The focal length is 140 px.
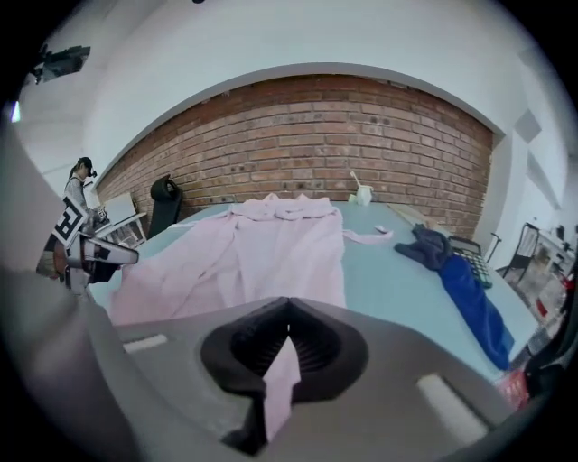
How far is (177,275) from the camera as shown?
233 mm

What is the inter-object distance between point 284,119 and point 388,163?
1.942 feet

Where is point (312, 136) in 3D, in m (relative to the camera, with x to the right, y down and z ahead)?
(0.107, -0.479, 0.604)

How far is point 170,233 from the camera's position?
0.448 m

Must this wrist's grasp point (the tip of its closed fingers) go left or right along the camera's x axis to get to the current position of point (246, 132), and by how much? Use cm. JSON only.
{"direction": "left", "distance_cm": 24.5}

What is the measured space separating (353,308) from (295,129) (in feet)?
2.513

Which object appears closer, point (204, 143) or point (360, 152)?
point (360, 152)

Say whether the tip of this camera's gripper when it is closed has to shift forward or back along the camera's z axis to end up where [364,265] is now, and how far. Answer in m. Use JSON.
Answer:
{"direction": "forward", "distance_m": 0.152}

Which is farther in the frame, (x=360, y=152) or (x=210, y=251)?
(x=360, y=152)

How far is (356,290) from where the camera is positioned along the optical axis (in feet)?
0.680

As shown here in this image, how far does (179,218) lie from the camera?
964mm

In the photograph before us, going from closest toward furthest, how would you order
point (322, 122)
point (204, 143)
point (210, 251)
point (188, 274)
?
point (188, 274)
point (210, 251)
point (322, 122)
point (204, 143)

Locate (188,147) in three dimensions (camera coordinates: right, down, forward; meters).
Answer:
(-0.697, -0.564, 0.699)

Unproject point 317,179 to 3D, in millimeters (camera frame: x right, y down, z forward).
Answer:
(137, -279, 694)

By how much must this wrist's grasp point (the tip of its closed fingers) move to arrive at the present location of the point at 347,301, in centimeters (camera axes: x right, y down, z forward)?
(9.3, 5.7, 8.3)

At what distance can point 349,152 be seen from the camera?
1.993ft

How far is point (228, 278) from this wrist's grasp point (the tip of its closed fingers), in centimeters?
16.3

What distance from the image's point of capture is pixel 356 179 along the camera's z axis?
0.624 metres

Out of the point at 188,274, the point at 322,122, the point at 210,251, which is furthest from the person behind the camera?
the point at 322,122

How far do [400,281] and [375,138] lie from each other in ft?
2.299

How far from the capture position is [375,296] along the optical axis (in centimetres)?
19.0

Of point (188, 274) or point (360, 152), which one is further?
point (360, 152)

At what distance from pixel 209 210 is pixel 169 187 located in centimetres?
50.0

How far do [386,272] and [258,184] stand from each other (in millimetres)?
736

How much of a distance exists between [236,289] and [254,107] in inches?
33.39

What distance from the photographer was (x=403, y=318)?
14.5 centimetres

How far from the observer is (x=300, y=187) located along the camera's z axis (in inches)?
28.61
